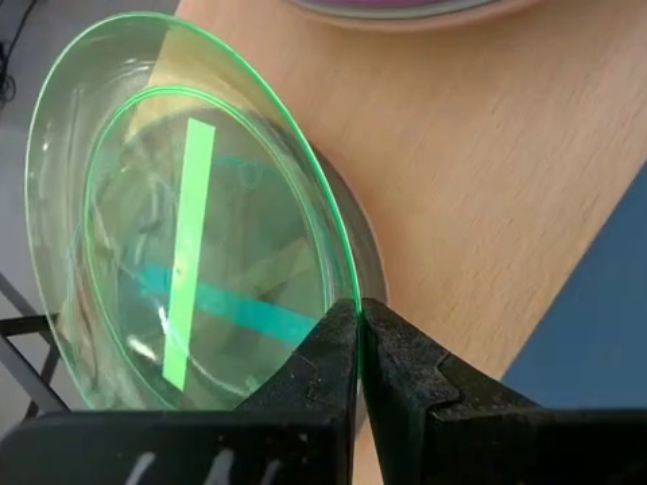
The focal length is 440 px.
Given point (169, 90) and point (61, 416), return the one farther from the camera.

point (169, 90)

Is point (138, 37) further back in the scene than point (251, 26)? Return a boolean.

false

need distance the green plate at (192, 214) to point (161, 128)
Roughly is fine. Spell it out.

three centimetres

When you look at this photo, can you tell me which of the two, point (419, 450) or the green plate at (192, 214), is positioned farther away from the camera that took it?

the green plate at (192, 214)

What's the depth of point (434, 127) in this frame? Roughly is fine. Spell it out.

fifteen centimetres

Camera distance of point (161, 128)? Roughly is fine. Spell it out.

seventeen centimetres

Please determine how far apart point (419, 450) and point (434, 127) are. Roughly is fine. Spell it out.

twelve centimetres

